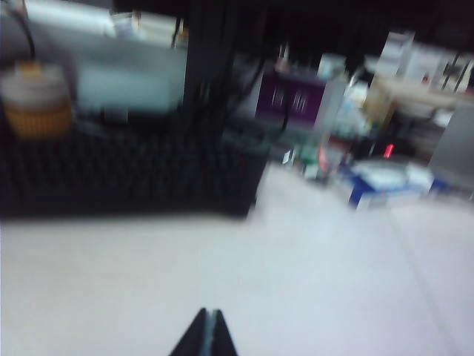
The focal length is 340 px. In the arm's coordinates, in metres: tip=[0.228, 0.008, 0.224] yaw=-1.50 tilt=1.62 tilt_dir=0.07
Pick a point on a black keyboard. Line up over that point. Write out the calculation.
Black keyboard: pixel (127, 174)
Where the gripper would land: below the image
Gap right in the image ≈ -0.129 m
Gap up in the image ≈ 0.332 m
Image right, in the arm's axes = (cos(yaw), sin(yaw)) = (cos(-1.50), sin(-1.50)) = (0.071, -0.997)
Image up, in the arm's axes = (-sin(yaw), cos(yaw)) = (0.997, 0.071)
Move = gap right × image right + gap up × image up = -0.129 × (0.071, -0.997) + 0.332 × (0.997, 0.071) = (0.322, 0.152) m
Goal = tip + move = (0.228, 0.008) + (0.322, 0.152) = (0.550, 0.160) m
Length of the move = √(0.322² + 0.152²) = 0.356 m
Already lined up (within 0.02 m)? 0.356 ≥ 0.02, so no
